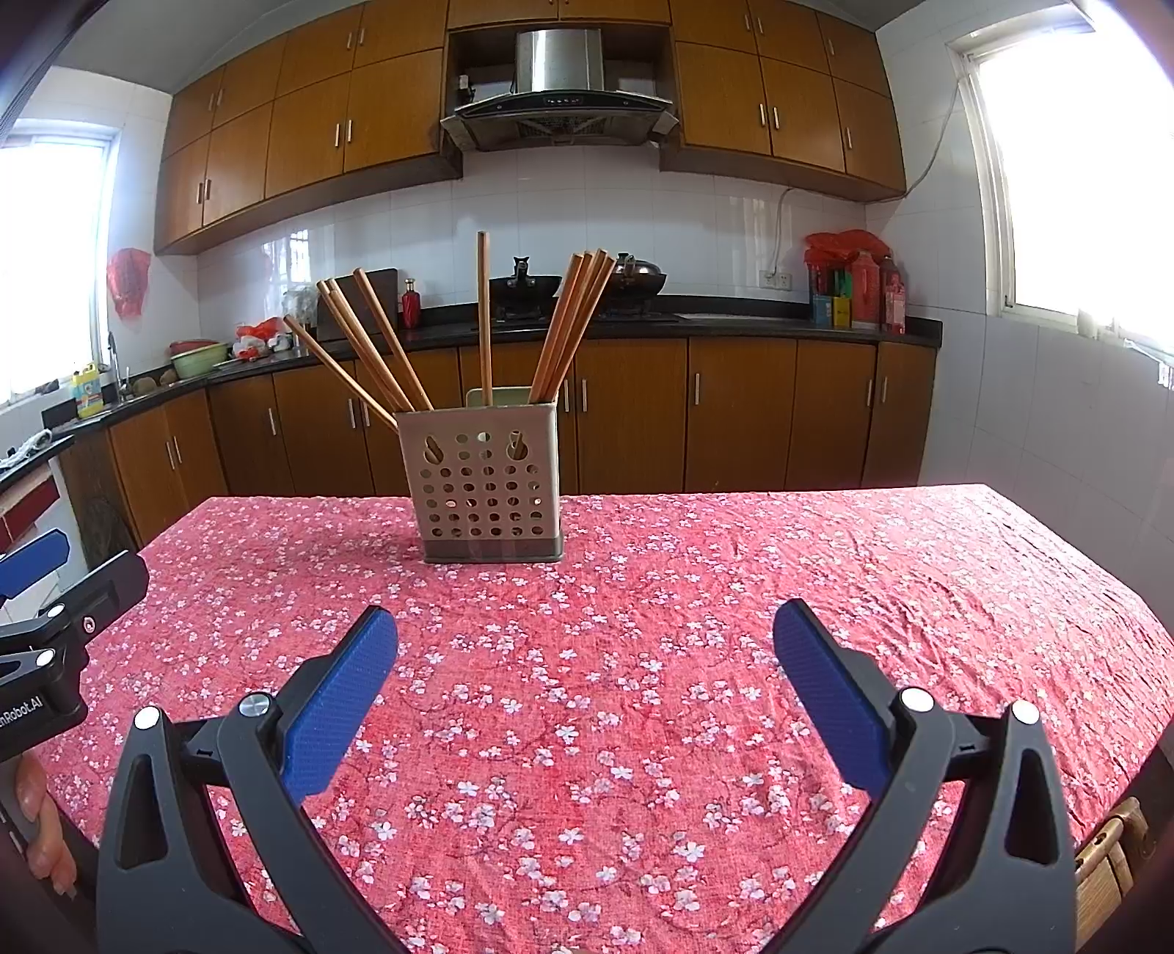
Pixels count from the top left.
would the pale perforated utensil holder at column 483, row 468 be more than 4 inches across
Answer yes or no.
yes
